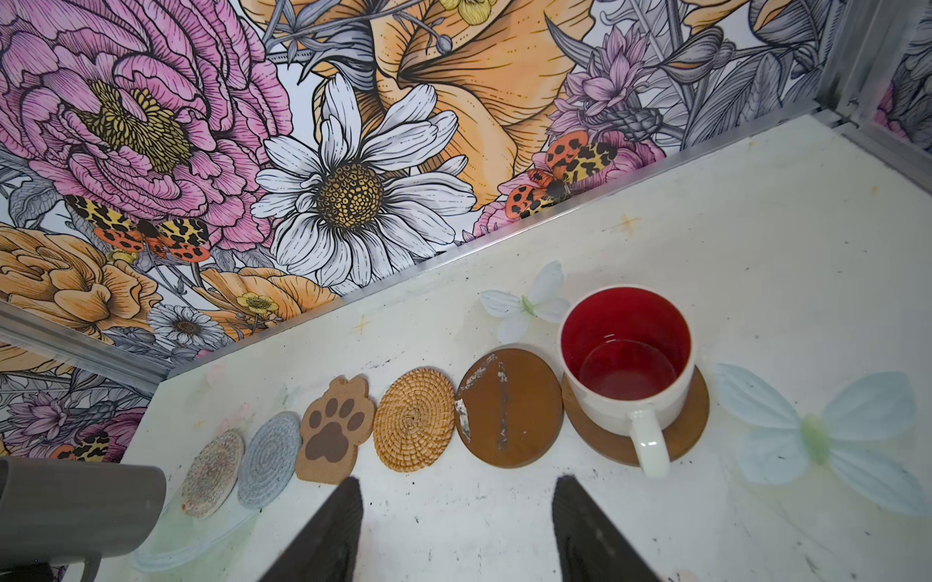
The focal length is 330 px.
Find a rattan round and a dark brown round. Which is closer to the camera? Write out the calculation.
Rattan round: at (415, 417), depth ≈ 36.3 cm
Dark brown round: at (509, 407), depth ≈ 31.5 cm
Compare the depths: 31.5 < 36.3
Closer: dark brown round
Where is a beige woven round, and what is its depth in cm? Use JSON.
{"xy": [212, 474], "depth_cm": 46.3}
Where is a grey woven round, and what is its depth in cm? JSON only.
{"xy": [269, 460], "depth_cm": 42.5}
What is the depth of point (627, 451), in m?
0.257
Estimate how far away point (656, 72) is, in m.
0.352
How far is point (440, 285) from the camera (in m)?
0.463
